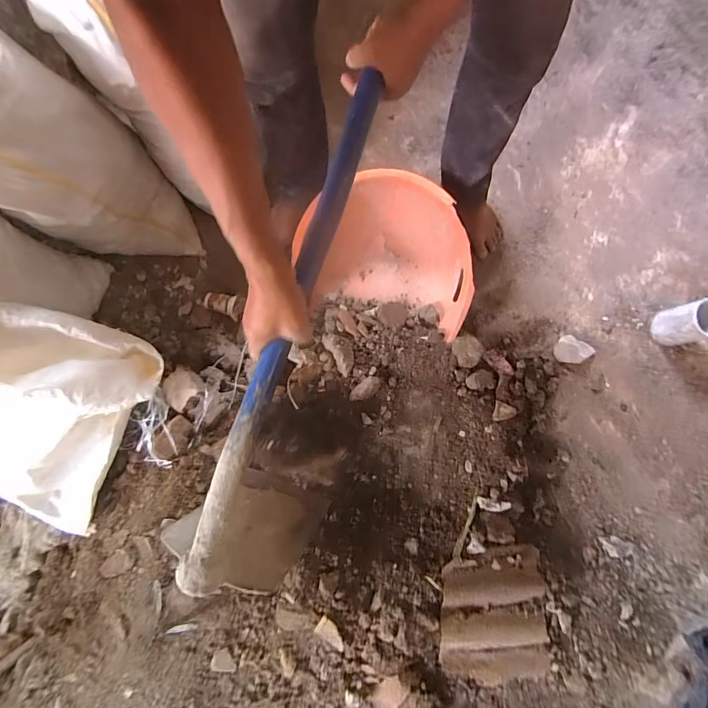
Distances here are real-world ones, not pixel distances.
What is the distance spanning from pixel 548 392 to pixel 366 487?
0.496 meters

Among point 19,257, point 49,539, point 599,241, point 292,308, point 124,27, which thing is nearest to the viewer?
point 124,27

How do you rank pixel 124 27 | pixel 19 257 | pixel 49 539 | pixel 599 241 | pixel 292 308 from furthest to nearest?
pixel 599 241 → pixel 49 539 → pixel 19 257 → pixel 292 308 → pixel 124 27

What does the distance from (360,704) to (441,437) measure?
0.545 metres

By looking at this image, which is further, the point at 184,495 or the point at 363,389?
the point at 363,389

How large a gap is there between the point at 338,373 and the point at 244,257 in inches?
21.43

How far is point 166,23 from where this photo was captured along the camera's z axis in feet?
0.959

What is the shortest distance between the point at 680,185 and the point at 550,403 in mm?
657

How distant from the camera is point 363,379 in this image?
907 millimetres

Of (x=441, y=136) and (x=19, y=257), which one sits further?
(x=441, y=136)

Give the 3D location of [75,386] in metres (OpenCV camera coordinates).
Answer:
(-0.479, 0.056, 0.675)

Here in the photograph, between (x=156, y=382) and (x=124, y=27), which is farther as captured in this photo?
(x=156, y=382)

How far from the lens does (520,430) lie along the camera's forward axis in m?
0.910

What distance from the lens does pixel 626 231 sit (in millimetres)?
998

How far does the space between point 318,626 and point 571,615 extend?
0.501 metres

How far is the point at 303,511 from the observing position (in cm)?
66.6

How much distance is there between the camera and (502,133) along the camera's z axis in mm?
760

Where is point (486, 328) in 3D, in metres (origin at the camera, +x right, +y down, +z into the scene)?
(0.336, -0.064, 0.996)

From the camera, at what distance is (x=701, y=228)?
977mm

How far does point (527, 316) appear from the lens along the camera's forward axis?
39.21 inches

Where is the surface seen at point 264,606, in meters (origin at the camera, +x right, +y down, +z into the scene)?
(-0.171, 0.480, 0.746)

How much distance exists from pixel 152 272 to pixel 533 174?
3.266ft

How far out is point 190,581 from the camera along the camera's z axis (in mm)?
462
